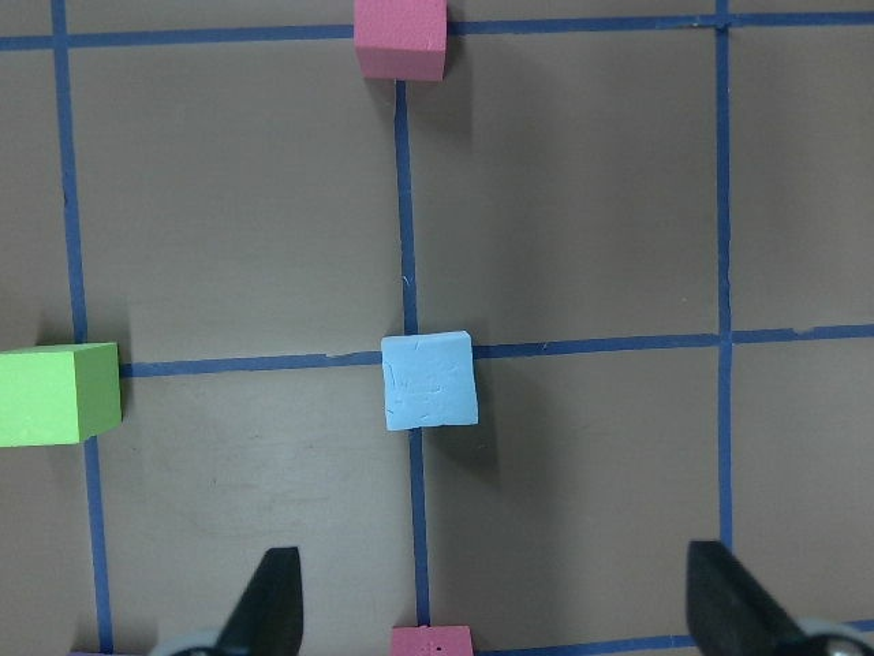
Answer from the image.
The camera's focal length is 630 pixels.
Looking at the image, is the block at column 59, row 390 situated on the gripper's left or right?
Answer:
left
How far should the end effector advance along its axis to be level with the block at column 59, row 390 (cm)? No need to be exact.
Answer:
24cm
